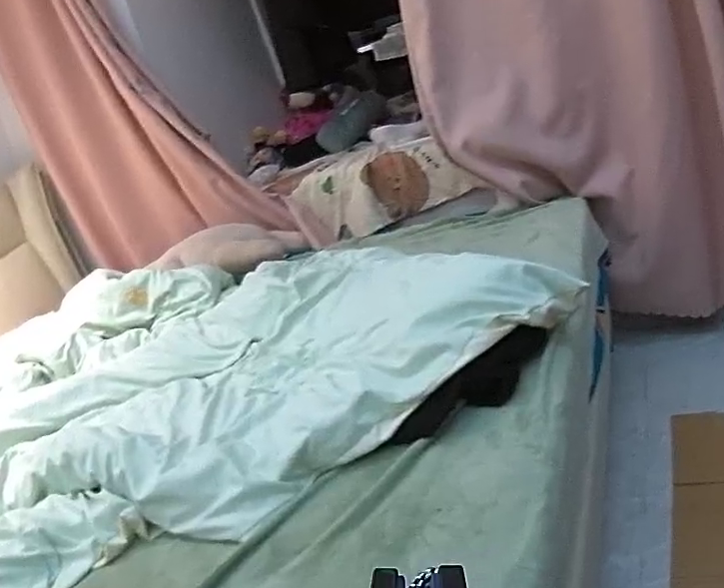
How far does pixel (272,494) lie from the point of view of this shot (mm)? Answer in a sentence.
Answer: Relative to the camera, pixel (272,494) sits at a depth of 706 mm.
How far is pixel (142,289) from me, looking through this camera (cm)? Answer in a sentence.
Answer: Seen from the camera, pixel (142,289) lies at a depth of 142.9 cm.
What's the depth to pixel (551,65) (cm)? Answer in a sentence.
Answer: In this image, the depth of pixel (551,65) is roughly 137.1 cm.
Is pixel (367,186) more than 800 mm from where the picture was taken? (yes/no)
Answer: yes
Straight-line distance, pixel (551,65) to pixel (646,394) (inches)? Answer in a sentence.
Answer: In the real scene, pixel (551,65) and pixel (646,394) are separated by 33.0 in, point to point.
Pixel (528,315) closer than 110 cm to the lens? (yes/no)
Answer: yes
